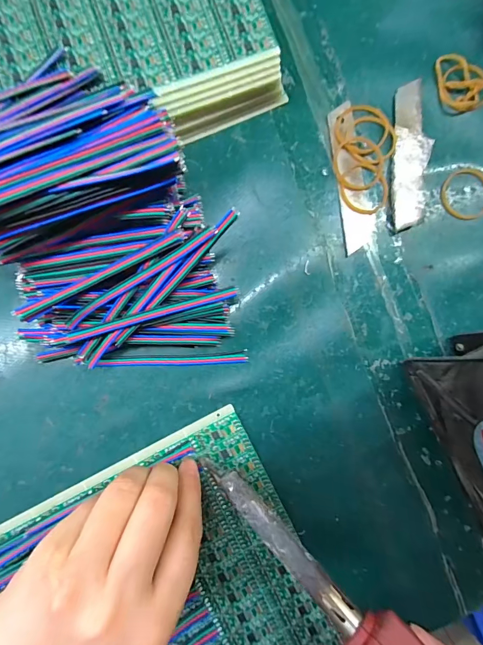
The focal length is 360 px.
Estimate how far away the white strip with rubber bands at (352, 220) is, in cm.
23.0
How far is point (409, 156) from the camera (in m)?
0.227
